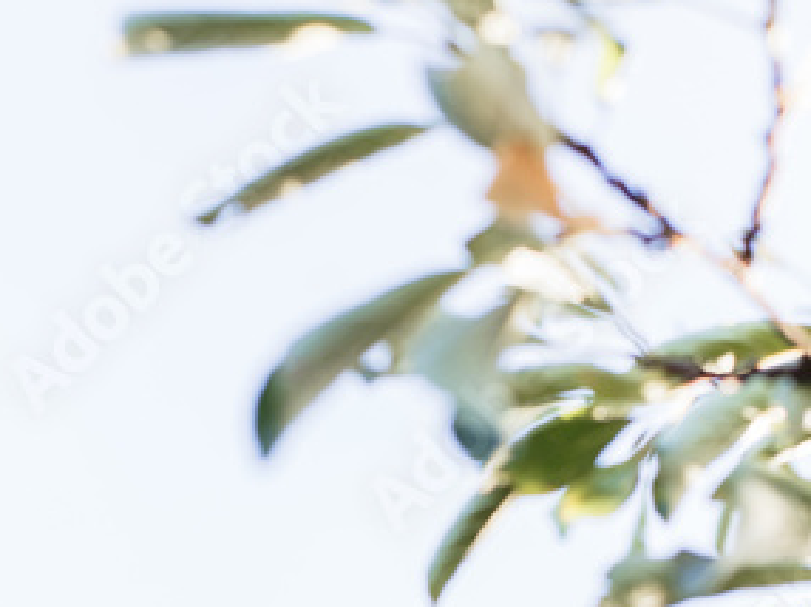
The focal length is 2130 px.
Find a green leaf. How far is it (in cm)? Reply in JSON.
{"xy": [228, 29], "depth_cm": 50.4}
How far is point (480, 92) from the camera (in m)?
0.461
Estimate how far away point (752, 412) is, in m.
0.519
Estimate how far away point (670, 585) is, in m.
0.501
